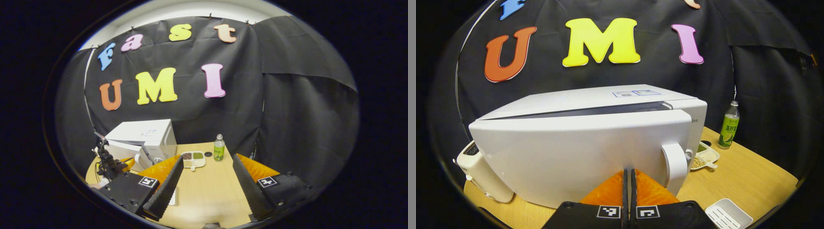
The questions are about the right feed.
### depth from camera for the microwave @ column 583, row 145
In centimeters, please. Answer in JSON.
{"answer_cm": 12.1}

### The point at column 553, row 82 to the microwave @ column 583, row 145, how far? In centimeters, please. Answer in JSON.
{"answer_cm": 50.1}

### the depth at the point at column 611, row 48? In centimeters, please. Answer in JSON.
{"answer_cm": 54.5}

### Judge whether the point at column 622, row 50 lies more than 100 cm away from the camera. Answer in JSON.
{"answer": false}

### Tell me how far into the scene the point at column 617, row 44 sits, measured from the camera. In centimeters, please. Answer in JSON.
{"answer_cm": 54.4}

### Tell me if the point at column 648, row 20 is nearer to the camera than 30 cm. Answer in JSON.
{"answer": false}

